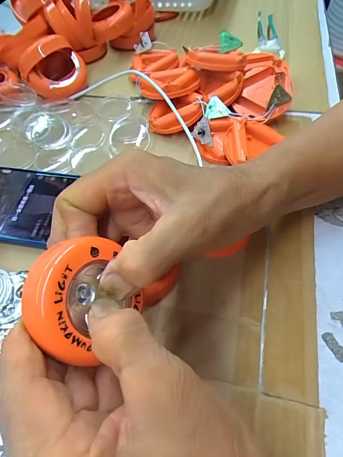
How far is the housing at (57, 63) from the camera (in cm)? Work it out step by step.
Endpoints: (32, 43), (74, 94)
Real size ~ 7.7 cm
Size in pixels = sqrt((74 - 32)**2 + (94 - 43)**2) = 66 px
Focal length ~ 300 px
Distance from the camera = focal length * real size / size in pixels = 300 * 7.7 / 66 = 35.0 cm
